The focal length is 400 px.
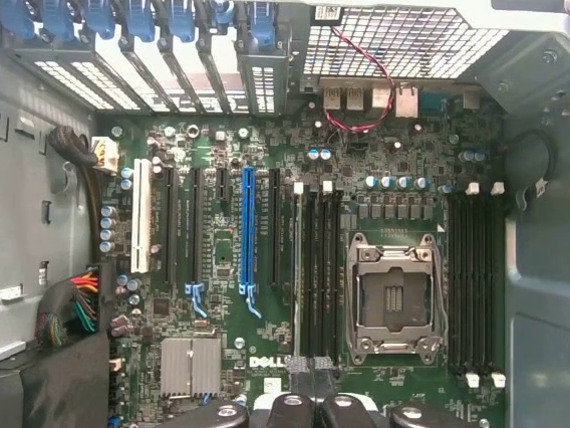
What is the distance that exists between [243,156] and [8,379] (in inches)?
8.12

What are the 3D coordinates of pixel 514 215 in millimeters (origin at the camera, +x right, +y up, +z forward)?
(183, -1, 310)

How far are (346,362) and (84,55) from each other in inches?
10.73

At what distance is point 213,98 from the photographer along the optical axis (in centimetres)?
28.1

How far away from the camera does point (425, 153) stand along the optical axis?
1.052 ft

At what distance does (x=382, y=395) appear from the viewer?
308mm

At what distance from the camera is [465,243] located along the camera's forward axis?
31.5 centimetres

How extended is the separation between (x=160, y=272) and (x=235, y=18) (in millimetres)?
195

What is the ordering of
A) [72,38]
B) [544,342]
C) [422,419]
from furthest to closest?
[544,342] > [72,38] > [422,419]

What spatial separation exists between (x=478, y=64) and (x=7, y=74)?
0.28 m

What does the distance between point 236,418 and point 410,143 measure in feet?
0.93

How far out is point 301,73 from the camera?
0.28 meters

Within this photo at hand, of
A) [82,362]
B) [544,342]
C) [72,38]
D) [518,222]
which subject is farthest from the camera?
[518,222]

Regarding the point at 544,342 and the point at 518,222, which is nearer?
the point at 544,342

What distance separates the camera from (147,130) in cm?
31.7

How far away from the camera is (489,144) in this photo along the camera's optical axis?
1.058 ft

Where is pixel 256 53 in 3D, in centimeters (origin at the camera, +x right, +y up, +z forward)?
(-1.5, 8.5, 21.1)

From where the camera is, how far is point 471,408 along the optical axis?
309 millimetres

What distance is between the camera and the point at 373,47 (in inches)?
9.50

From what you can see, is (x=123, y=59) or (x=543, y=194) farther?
(x=543, y=194)

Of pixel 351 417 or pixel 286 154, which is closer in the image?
pixel 351 417

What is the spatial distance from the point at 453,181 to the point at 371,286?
0.357 ft

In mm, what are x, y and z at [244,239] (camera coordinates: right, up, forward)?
(-31, -20, 305)
